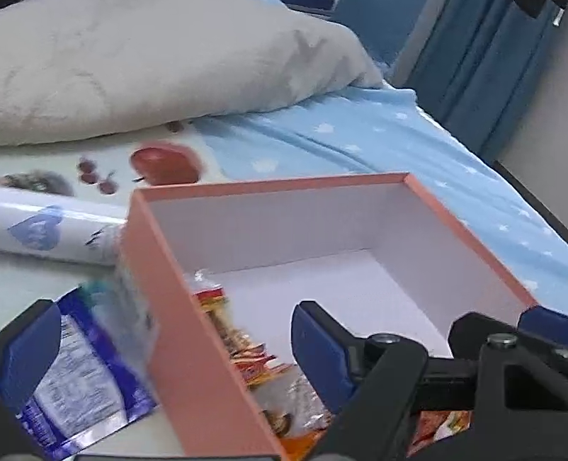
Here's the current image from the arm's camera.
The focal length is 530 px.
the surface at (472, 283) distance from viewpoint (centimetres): 55
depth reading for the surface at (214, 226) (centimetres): 48
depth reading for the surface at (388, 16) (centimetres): 183
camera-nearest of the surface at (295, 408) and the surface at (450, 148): surface at (295, 408)
